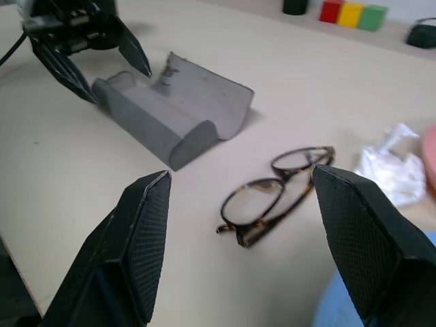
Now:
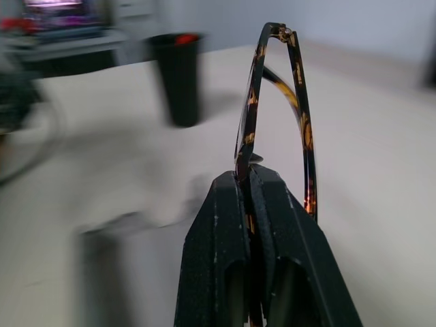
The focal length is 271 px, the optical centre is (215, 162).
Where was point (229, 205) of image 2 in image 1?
on the gripper
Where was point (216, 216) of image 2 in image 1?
on the gripper
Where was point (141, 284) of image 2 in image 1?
[112, 133]
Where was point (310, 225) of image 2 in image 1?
on the gripper
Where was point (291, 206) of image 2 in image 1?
on the gripper
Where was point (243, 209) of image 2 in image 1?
on the gripper
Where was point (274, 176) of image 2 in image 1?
on the gripper
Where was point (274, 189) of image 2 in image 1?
on the gripper
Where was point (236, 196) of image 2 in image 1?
on the gripper
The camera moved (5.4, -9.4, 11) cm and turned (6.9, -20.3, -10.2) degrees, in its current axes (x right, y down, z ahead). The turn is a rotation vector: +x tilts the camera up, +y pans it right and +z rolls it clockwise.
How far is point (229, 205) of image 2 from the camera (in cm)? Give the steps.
Same point in image 1: it moves with the camera, so can't triangulate
Depth by eye ≈ 7.0 cm
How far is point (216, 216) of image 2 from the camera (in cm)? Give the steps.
Same point in image 1: it moves with the camera, so can't triangulate
Depth by eye ≈ 6.6 cm
